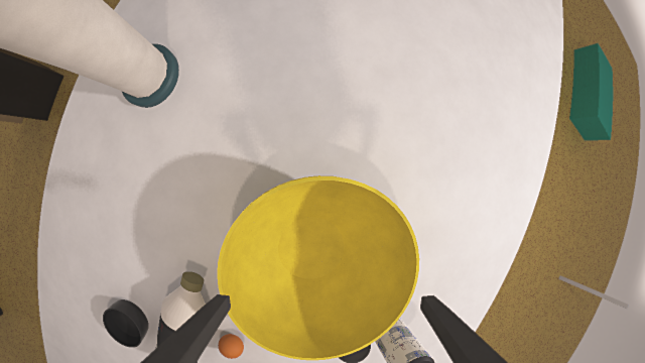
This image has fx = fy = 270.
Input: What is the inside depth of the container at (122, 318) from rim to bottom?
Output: ~27 mm
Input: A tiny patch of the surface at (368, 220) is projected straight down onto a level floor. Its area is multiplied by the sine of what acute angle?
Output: ~36 deg
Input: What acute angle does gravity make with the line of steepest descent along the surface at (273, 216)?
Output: ~44 deg
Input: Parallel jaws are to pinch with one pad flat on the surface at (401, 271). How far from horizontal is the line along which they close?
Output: ~10 deg
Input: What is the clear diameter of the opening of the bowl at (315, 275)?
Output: ~202 mm
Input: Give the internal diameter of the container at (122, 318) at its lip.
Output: ~71 mm
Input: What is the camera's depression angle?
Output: ~80 deg
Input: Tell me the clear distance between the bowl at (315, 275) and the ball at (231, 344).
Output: ~91 mm
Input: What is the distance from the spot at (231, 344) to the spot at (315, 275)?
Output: ~164 mm
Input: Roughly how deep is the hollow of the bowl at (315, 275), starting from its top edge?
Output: ~104 mm
